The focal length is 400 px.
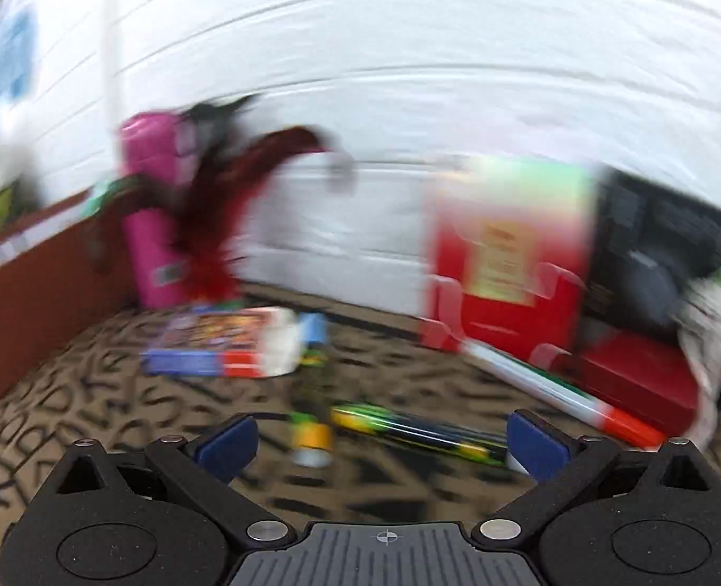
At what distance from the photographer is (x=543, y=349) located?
9.24 inches

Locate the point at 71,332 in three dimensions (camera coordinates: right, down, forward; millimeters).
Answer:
(-270, 32, 297)

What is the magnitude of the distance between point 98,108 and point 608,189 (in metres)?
0.58

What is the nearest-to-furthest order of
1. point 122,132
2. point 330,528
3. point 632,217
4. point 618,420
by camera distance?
1. point 330,528
2. point 618,420
3. point 632,217
4. point 122,132

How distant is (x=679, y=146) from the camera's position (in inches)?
7.52

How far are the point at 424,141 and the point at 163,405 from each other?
0.839ft

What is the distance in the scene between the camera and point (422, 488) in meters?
0.16

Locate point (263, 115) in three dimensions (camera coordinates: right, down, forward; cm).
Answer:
(-8.8, -15.9, 32.2)

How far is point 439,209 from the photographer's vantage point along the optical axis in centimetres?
24.7

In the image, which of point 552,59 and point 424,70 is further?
point 424,70

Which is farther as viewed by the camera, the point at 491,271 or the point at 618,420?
the point at 491,271

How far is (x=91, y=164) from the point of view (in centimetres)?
46.0

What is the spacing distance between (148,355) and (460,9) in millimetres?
327

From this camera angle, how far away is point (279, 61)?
0.29 meters

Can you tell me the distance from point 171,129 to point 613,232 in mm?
366

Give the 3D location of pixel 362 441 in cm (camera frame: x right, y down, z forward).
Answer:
(0.1, 7.6, 19.4)

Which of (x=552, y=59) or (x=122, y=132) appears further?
(x=122, y=132)

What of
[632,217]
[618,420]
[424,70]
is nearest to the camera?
[618,420]

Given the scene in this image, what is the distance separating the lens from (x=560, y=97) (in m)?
0.22

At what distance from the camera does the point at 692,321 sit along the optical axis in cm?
17.0

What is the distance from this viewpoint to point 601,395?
0.627ft

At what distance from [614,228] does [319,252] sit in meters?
0.24

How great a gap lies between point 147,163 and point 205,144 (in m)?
0.06
